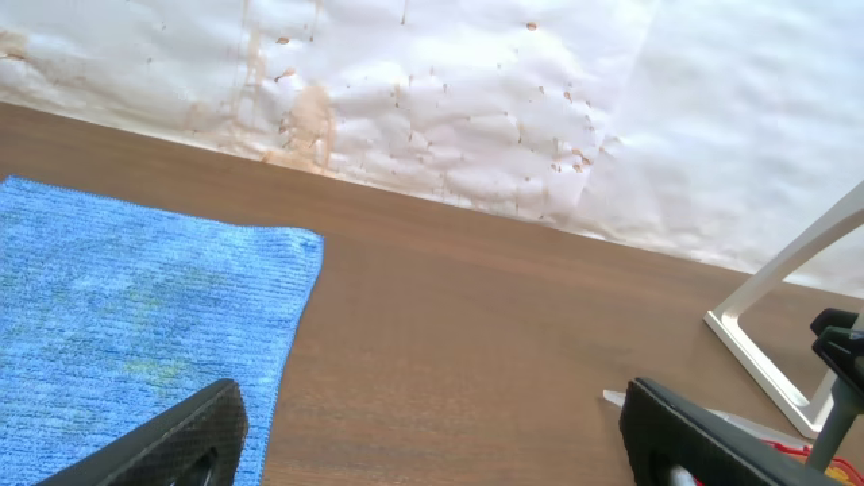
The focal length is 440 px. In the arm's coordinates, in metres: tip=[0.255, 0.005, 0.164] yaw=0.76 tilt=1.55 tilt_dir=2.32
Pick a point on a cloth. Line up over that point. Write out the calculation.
Cloth: pixel (122, 312)
Where the gripper would land: below the picture
Gap right in the picture ≈ -0.187 m
Gap up in the picture ≈ 0.167 m
Picture right, in the arm's axes = (cos(yaw), sin(yaw)) = (cos(0.76), sin(0.76)) = (0.725, 0.689)
Picture up, in the arm's axes = (-sin(yaw), cos(yaw)) = (-0.689, 0.725)
Move = gap right * picture right + gap up * picture up = -0.187 * (0.725, 0.689) + 0.167 * (-0.689, 0.725) = (-0.251, -0.008) m
Target = tip + move = (0.255, 0.005) + (-0.251, -0.008) = (0.004, -0.003) m
Length of the move = sqrt((-0.251)^2 + (-0.008)^2) = 0.251 m
Lined up before the move (within 0.02 m)? 0.251 >= 0.02, so no
